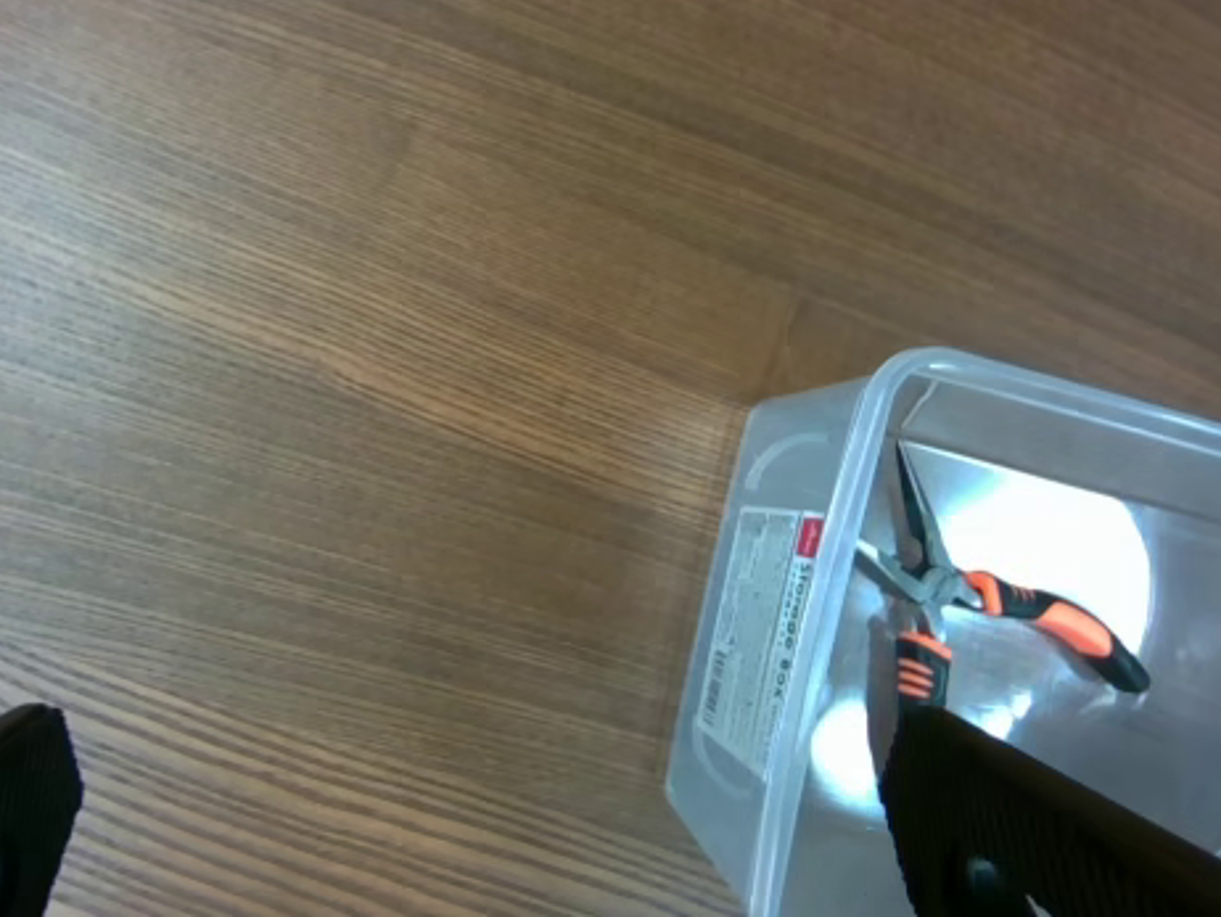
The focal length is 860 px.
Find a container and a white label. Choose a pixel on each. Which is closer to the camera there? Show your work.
Container: pixel (1116, 503), depth: about 36.4 cm
White label: pixel (778, 535), depth: about 27.6 cm
Comparison: 27.6 < 36.4
Answer: white label
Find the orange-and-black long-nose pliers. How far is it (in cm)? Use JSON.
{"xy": [923, 582], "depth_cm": 33.5}
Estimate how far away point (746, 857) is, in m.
0.247
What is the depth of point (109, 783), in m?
0.296
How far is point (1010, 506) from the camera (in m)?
0.354
